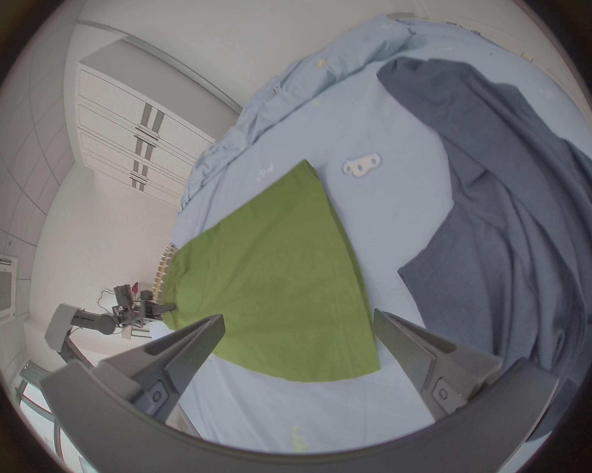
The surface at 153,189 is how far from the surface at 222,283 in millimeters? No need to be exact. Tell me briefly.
roughly 2345 millimetres
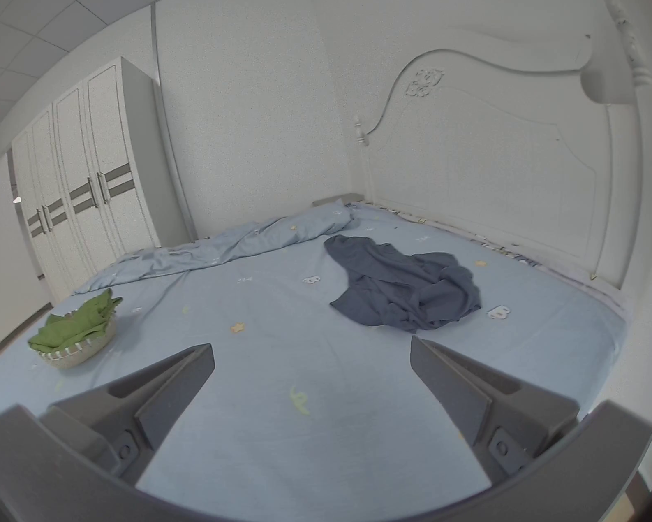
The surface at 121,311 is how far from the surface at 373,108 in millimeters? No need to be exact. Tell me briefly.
roughly 1492 millimetres
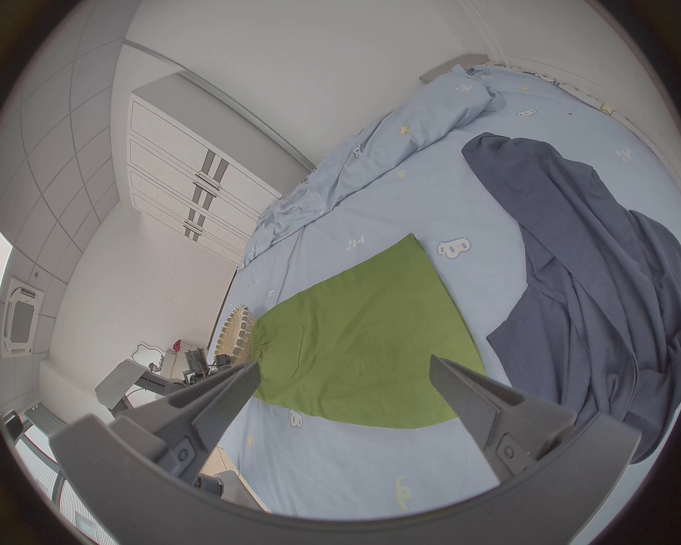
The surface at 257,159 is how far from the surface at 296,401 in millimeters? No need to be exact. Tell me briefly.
roughly 1526 millimetres
